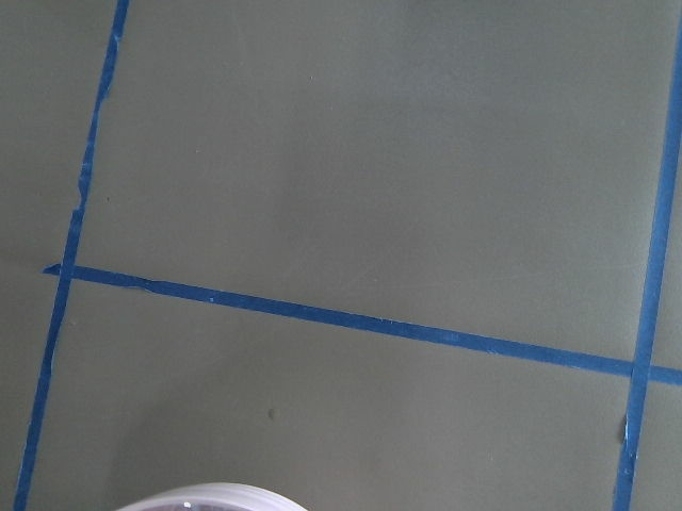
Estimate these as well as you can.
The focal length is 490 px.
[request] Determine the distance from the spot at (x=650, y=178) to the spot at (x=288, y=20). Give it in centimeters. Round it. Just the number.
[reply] 27
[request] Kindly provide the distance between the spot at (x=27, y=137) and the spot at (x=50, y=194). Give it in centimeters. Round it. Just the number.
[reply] 5
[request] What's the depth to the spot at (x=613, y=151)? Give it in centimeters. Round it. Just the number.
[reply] 33
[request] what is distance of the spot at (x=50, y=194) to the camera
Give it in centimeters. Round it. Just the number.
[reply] 37
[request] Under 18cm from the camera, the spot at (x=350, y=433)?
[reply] nope
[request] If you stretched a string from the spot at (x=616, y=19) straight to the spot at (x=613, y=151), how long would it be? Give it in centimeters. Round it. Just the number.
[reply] 9
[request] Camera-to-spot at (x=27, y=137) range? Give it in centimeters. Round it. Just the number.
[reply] 38
